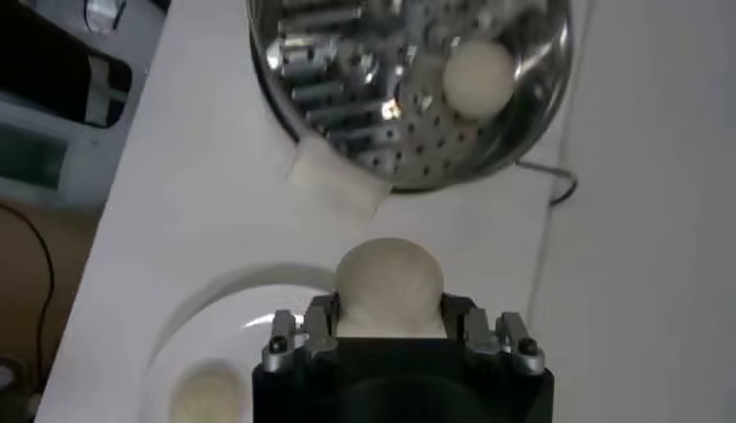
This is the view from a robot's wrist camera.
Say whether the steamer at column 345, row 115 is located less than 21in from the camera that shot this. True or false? True
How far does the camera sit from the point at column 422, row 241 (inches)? It's about 21.3in away.
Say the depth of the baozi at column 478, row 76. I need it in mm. Around 362mm.
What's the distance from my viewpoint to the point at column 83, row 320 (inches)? I'd estimate 17.0in.
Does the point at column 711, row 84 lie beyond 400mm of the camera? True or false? True
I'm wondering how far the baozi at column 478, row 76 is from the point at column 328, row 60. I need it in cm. Close to 14.7cm.
